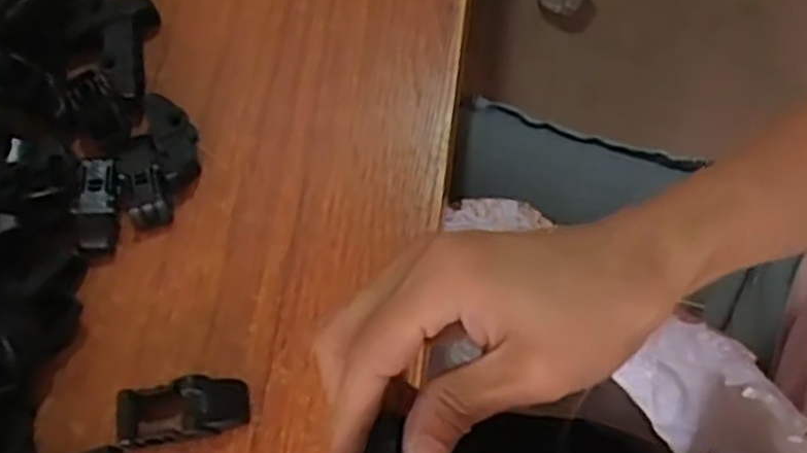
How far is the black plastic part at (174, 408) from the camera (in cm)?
33.5
